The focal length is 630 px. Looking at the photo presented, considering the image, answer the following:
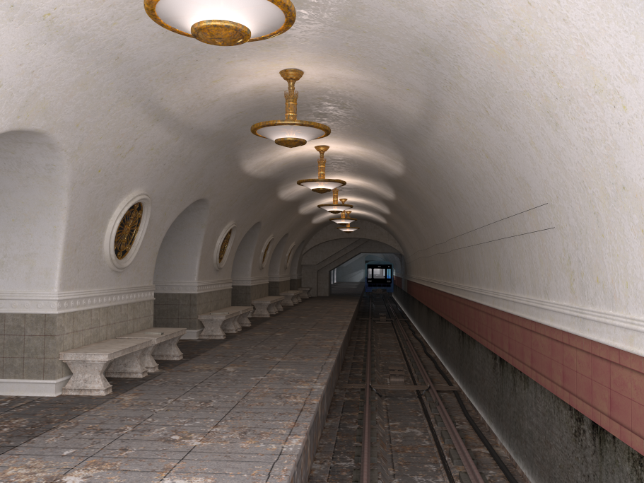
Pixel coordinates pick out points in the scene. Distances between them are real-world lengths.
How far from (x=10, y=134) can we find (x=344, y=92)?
423 centimetres

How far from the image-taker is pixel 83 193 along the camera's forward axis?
759 centimetres

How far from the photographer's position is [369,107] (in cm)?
900

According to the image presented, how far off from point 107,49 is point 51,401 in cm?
399

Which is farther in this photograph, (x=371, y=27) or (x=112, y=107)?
(x=112, y=107)

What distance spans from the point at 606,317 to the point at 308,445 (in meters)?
3.00

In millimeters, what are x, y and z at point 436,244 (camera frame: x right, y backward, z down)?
(2888, -15769, 71)

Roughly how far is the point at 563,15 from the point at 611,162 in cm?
109

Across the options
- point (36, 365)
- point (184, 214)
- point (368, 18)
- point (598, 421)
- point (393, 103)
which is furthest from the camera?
point (184, 214)

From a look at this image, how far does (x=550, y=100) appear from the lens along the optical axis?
468cm

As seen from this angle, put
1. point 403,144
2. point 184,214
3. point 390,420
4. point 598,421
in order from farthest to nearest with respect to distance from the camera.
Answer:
point 184,214 > point 390,420 > point 403,144 > point 598,421

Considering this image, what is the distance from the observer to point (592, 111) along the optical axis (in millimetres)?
4156

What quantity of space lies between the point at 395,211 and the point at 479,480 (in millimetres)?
14163

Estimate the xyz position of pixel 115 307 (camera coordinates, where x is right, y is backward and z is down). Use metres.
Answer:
(-3.02, -9.21, 0.96)

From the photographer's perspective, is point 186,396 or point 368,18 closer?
point 368,18

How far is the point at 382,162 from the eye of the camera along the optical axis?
13.0 m

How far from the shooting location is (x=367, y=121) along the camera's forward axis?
9.97 m

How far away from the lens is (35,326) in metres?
7.52

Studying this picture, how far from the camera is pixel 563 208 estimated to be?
554 cm

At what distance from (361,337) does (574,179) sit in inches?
733

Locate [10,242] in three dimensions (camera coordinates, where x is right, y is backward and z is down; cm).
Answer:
(-373, -755, 2)

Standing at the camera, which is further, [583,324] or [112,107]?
[112,107]

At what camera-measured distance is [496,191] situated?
302 inches
